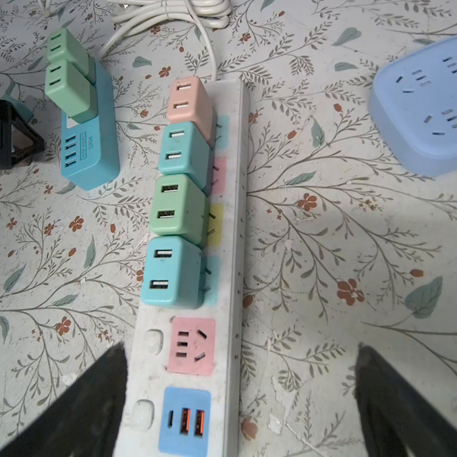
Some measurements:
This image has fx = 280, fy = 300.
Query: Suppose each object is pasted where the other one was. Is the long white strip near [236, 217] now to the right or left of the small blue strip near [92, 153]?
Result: left
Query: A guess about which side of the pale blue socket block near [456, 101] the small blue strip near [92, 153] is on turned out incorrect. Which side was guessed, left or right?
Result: right
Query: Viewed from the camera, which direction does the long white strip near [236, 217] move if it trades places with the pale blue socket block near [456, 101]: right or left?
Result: right
